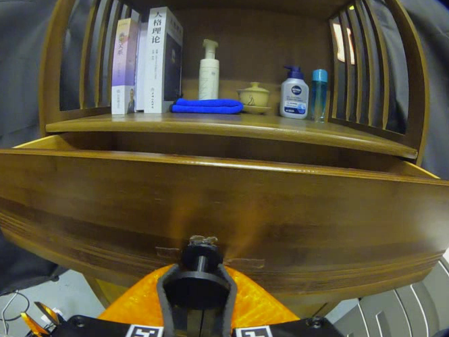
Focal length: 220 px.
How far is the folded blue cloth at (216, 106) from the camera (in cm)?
41.6
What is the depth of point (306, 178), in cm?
11.1
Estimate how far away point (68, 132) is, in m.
0.28
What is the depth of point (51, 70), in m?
0.24
